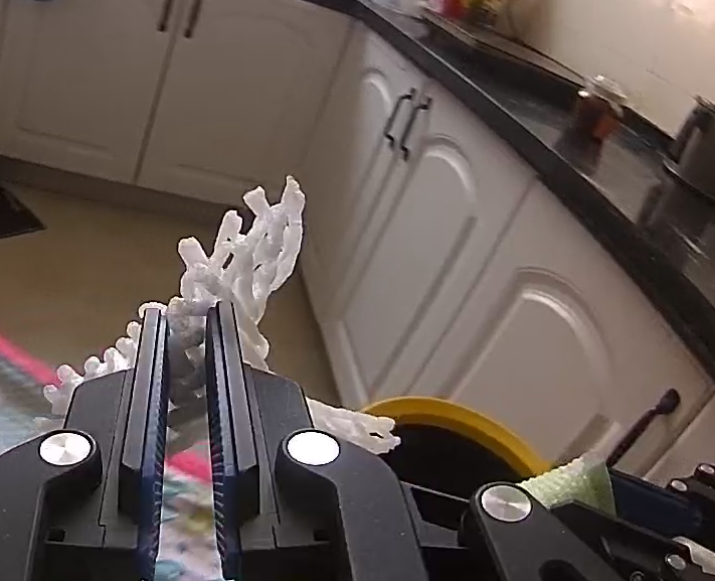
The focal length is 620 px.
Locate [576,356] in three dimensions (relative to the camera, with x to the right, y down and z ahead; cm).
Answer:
(25.6, 8.2, 68.5)

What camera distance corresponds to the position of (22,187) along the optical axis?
1437 millimetres

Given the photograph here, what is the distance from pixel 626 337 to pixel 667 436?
0.120 m

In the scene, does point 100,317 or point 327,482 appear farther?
point 100,317

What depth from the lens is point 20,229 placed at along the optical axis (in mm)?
1332

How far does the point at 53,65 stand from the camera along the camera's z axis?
1262 mm

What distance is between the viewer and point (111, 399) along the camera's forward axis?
90 mm

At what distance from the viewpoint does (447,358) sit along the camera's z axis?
36.42 inches

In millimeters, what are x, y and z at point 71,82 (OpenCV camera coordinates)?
(-670, -493, 1301)

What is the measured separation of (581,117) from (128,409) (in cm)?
98.5

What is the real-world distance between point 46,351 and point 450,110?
0.873m

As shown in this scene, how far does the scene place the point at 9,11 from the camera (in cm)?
114.4

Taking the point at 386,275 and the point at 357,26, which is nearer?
the point at 386,275

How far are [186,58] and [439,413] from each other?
1103 mm

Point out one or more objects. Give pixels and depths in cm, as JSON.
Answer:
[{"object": "black countertop", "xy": [503, 57], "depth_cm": 105.8}]

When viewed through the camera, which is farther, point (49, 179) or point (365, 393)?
point (49, 179)

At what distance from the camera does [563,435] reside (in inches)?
26.68

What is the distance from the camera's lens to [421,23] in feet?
4.346
